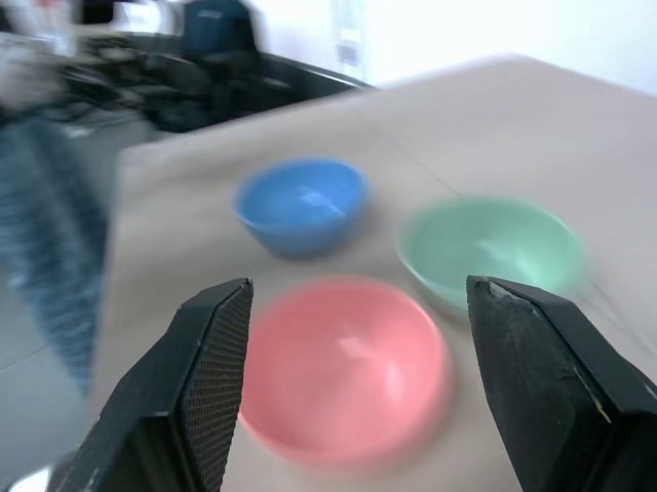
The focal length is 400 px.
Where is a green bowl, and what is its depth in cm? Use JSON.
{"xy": [505, 238], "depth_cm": 35.9}
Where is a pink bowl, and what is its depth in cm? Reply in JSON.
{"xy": [347, 371], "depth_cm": 29.3}
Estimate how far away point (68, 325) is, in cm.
82.3
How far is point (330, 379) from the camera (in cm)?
29.0
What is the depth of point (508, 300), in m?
0.082
